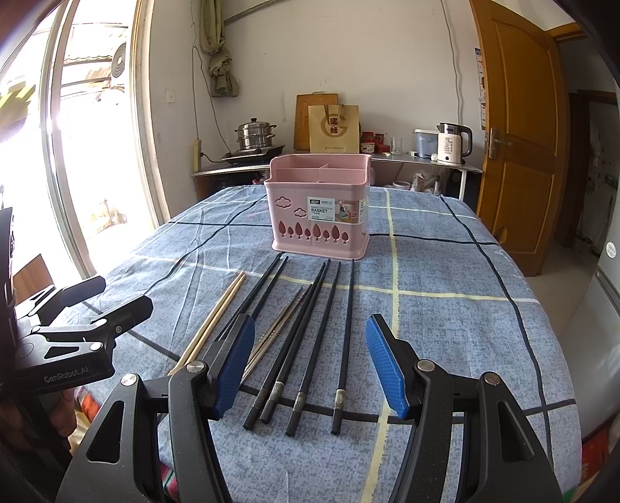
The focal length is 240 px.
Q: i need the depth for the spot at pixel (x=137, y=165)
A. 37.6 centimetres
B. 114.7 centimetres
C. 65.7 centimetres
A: B
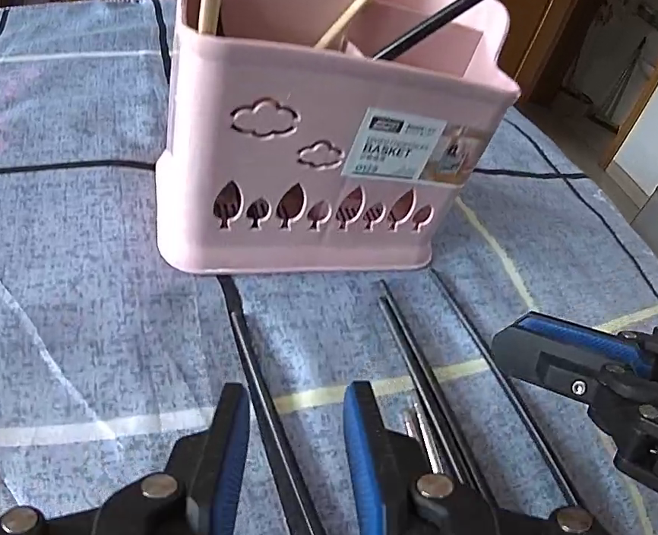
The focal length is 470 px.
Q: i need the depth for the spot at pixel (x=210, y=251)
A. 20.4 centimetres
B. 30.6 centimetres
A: A
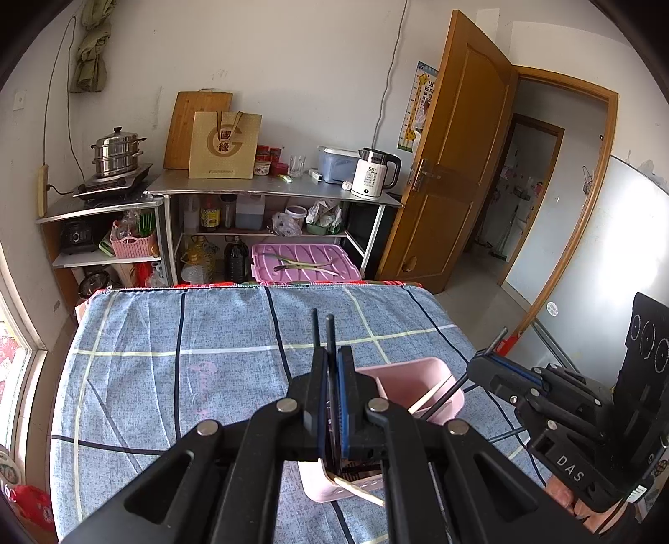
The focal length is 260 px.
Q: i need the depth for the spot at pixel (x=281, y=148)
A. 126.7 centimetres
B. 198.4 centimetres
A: A
